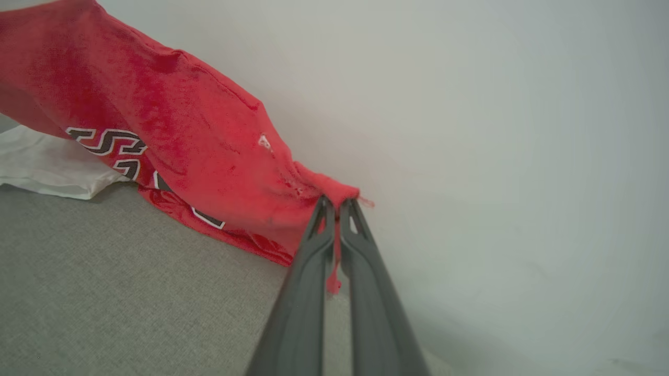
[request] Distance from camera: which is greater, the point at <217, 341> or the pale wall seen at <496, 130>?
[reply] The pale wall seen at <496, 130> is further away.
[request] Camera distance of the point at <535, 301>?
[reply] It's 317 millimeters away.
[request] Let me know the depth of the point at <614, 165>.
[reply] About 210 millimeters.
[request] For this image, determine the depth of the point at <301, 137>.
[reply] That's 331 millimeters.
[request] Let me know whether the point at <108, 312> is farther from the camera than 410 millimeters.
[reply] no
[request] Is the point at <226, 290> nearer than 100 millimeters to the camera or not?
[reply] no
